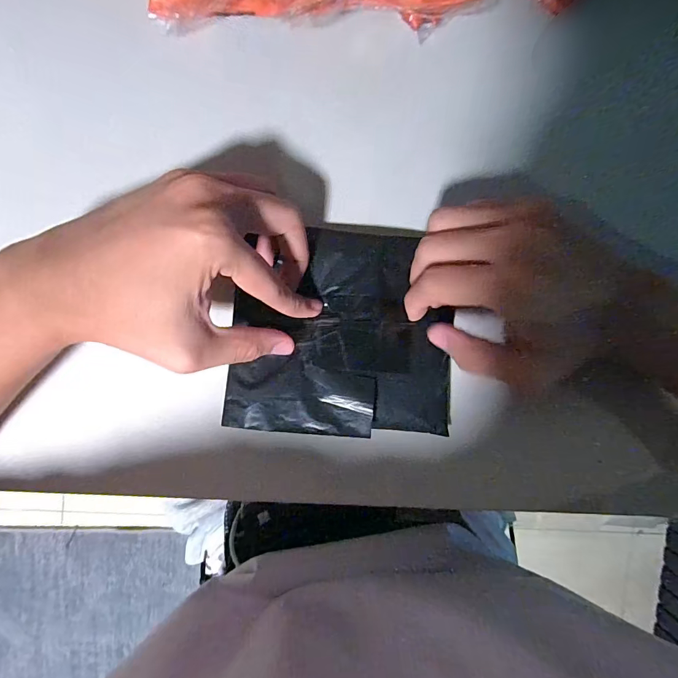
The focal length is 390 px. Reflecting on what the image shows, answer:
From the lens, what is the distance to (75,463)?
25.6 centimetres

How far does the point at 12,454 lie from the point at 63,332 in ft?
0.397

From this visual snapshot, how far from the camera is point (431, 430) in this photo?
0.850ft

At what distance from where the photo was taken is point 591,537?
3.616 feet

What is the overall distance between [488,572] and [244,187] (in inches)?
13.09

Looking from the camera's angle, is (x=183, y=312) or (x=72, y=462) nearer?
(x=183, y=312)

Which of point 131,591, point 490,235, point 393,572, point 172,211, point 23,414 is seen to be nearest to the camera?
point 172,211

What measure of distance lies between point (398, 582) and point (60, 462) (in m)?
0.259

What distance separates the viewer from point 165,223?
0.180 m

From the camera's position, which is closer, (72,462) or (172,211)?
(172,211)

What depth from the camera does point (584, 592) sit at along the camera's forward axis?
113.1 cm

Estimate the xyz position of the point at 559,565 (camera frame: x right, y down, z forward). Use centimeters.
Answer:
(64.6, 66.4, 115.1)

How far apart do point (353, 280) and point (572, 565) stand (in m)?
1.305

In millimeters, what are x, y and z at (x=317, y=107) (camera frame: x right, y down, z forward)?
(-15, -158, 269)

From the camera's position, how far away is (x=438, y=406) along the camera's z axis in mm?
258

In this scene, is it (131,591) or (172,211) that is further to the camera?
(131,591)

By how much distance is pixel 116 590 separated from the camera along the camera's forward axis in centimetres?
99.5

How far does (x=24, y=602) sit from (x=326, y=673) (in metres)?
1.189

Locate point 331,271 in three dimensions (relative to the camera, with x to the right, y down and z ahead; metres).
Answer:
(-0.005, -0.043, 0.254)

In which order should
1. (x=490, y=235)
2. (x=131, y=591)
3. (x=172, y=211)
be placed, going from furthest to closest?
(x=131, y=591)
(x=490, y=235)
(x=172, y=211)

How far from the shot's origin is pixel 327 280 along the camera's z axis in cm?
25.4

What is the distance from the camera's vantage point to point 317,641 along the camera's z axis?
0.854ft

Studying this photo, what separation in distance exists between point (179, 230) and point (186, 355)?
0.201ft
